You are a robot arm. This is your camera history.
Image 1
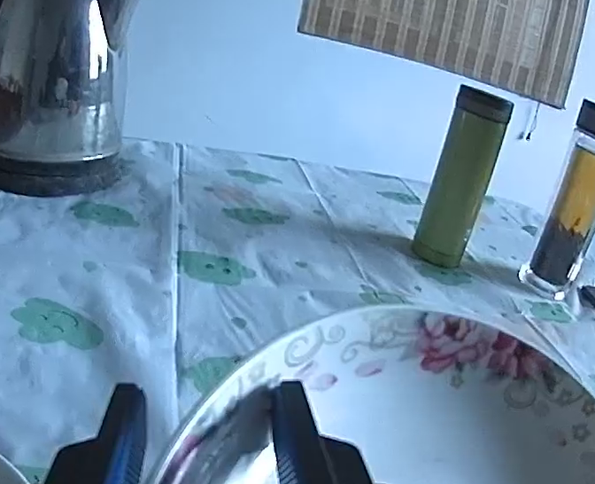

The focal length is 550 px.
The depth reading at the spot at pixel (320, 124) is 74.8 inches.
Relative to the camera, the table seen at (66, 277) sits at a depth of 14.6 inches.
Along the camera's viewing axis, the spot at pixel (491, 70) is 76.7 inches out.
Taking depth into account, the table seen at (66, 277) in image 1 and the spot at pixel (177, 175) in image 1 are 10.3 inches apart.
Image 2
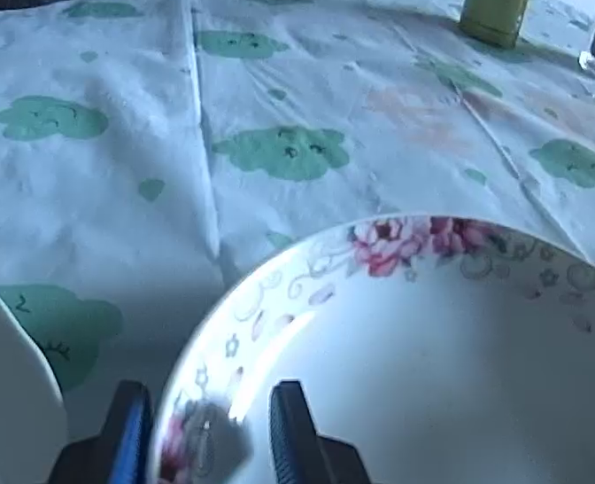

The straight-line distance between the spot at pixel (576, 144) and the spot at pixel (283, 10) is 9.7 inches.
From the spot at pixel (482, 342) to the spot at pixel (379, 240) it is 1.9 inches.
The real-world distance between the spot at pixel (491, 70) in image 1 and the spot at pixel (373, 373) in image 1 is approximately 81.4 inches.
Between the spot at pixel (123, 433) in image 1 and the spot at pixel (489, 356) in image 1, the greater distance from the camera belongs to the spot at pixel (489, 356) in image 1.
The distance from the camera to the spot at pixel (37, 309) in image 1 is 12.9 inches.
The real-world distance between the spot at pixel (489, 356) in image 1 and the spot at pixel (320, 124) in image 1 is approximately 70.7 inches.
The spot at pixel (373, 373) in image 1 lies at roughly 5.9 inches from the camera.
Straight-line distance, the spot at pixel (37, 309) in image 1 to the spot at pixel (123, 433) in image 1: 10.7 inches.
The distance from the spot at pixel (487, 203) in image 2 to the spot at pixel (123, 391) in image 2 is 8.0 inches.
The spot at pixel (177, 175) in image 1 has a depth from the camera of 24.0 inches.
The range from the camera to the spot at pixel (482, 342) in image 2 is 6.7 inches.
